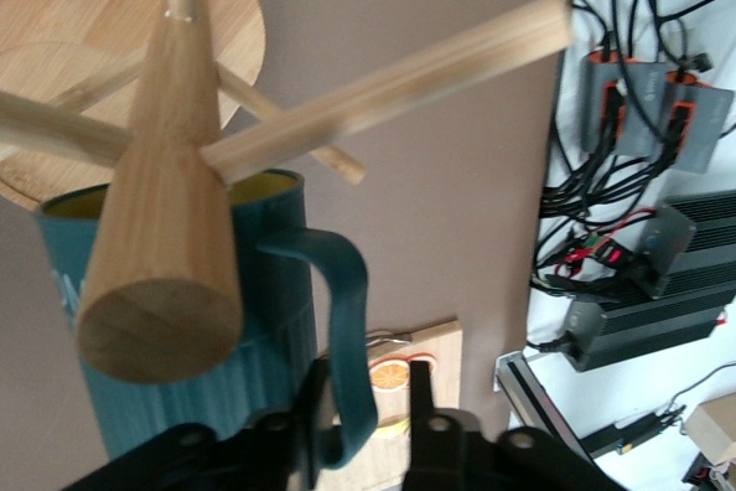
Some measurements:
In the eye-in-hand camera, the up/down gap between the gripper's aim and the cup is 19mm up.
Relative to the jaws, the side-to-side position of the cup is 31mm left.
